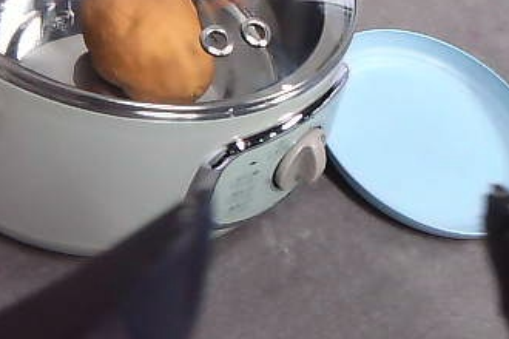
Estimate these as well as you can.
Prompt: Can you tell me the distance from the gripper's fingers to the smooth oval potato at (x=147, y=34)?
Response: 276 millimetres

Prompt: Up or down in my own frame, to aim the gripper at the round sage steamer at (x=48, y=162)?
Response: down

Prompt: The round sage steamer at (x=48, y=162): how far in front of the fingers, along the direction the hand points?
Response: 164 millimetres

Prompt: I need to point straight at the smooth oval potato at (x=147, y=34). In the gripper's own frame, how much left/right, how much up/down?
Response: left 111 millimetres / down 44 millimetres

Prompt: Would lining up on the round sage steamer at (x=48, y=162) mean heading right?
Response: no

